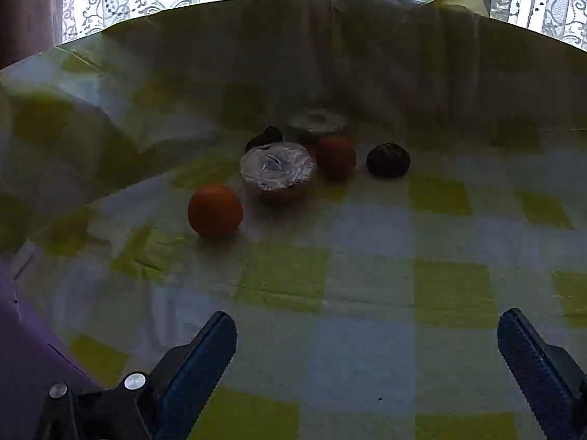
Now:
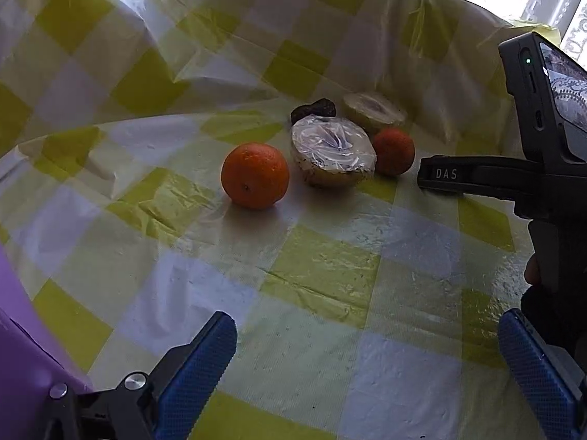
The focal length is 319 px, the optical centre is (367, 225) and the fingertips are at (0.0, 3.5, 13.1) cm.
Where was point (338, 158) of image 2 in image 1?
[279, 177]
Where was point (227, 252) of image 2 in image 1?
[204, 278]
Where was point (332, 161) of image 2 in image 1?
[274, 181]
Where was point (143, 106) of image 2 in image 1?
[121, 178]
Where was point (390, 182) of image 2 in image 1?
[338, 182]
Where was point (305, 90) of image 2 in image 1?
[256, 123]
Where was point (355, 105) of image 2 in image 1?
[297, 123]
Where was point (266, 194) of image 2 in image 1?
[224, 224]
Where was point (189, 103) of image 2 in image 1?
[158, 165]
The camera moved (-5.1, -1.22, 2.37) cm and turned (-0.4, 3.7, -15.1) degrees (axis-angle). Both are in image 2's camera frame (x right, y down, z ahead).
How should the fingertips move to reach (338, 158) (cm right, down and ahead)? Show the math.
In image 1: (279, 177)
Lens distortion: small
Without the rotation = (279, 177) rotated by (0.4, -3.7, 15.1) degrees = (273, 149)
Disparity in x = 273 − 338 = -65 px
Pixels from centre = 273 − 367 = -94 px
Depth = (focal length × move right − pixels from centre × move ahead) ÷ disparity = (319 × (-5.1) − (-94) × 2.37) ÷ (-65) = (-1626.9 − (-222.78)) ÷ (-65) = -1404.12 ÷ (-65) = 21.6 cm
Right of the camera = (x − centre x) × depth ÷ focal length = (338 − 367) × 21.6 ÷ 319 = -2.0 cm
Down from the camera = (y − centre y) × depth ÷ focal length = (158 − 225) × 21.6 ÷ 319 = -4.5 cm
Offset = (right, down, depth) − fingertips = (-2.0, -4.5, 21.6) − (0.0, 3.5, 13.1) = (-2.0, -8.0, 8.5) cm
If I closed now, would that point be between the fingertips? no
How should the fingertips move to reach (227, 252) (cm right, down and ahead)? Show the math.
In image 1: (204, 278)
Lens distortion: too large to triangulate
Depth by eye ≈ 16.3 cm
Right of the camera ≈ -7.7 cm
Down from the camera ≈ 1.5 cm
Offset = (right, down, depth) − fingertips = (-7.7, 1.5, 16.3) − (0.0, 3.5, 13.1) = (-7.7, -2.0, 3.2) cm
If I closed now, would that point be between the fingertips? no
